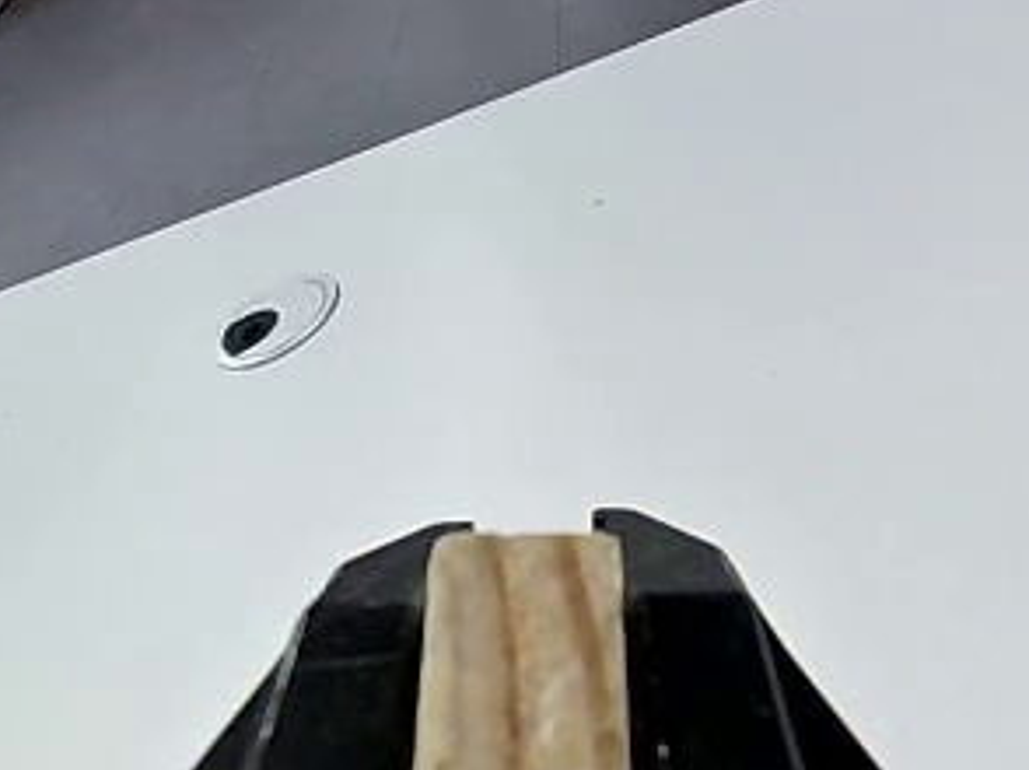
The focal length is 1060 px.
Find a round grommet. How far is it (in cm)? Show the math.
Pixel: (264, 330)
Opposite edges: (217, 352), (336, 292)
Size in the image = sqrt((336 - 217)^2 + (352 - 292)^2) = 133 px
True size: about 5.7 cm
Depth = focal length * true size / size in the image = 1060 * 5.7 / 133 = 45.4 cm
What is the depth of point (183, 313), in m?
0.484
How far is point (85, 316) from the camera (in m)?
0.526
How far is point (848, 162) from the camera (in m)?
0.357
